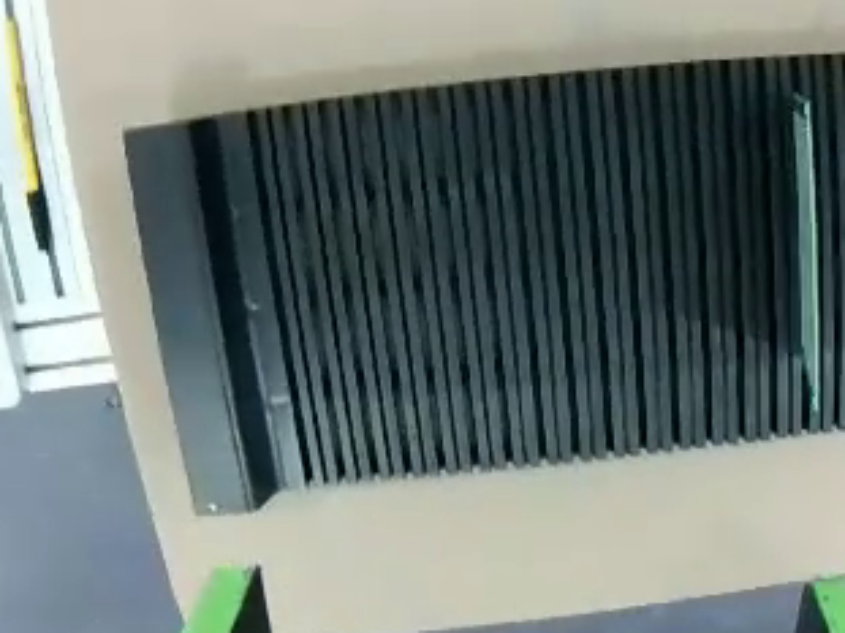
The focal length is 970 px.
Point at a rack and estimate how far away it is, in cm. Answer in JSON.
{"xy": [465, 302], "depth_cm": 42.8}
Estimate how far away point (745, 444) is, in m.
0.471
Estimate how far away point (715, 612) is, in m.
1.503
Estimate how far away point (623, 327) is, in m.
0.433
